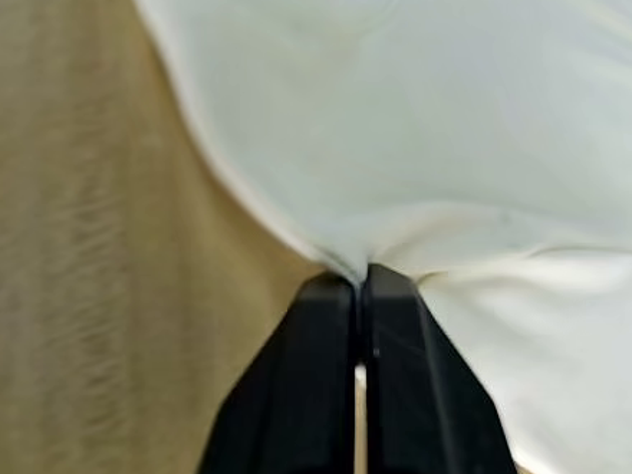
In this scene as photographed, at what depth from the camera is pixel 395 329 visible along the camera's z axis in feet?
0.226

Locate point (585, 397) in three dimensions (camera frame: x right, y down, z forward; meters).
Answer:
(0.100, 0.059, 0.160)

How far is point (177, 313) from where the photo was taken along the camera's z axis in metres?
0.113

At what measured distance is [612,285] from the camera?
0.579 ft

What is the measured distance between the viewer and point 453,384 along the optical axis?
0.062m

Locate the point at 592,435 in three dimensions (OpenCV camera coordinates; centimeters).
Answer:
(10.1, 7.3, 15.8)

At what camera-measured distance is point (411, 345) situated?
0.217 feet

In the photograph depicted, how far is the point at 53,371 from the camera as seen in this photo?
100 mm

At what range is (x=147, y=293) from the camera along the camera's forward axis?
0.367 feet

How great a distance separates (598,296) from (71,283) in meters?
0.183

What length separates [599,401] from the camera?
16.3cm

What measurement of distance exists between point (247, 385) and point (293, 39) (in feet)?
0.430

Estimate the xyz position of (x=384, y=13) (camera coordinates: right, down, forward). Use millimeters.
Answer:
(28, -91, 180)

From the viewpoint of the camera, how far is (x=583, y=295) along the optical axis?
0.168 metres
